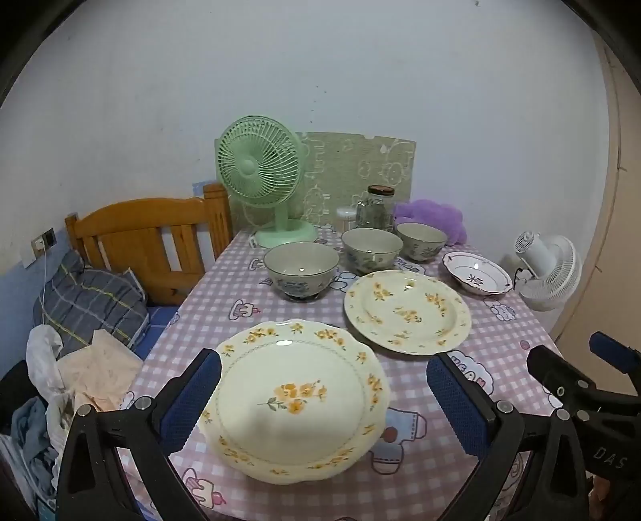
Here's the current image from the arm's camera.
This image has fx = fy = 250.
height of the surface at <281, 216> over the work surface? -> Roughly 0.059 meters.
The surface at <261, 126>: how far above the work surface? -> Roughly 0.292 meters.
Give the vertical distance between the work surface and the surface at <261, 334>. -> Roughly 0.027 meters.
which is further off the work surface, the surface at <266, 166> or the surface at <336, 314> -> The surface at <266, 166>.
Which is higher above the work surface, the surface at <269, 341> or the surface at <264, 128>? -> The surface at <264, 128>.
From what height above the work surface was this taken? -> Roughly 0.260 meters.
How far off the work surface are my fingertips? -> Roughly 0.160 meters.
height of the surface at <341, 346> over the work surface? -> Roughly 0.024 meters.
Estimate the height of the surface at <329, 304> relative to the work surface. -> Roughly 0.000 meters.
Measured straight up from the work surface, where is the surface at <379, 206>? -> Roughly 0.094 meters.
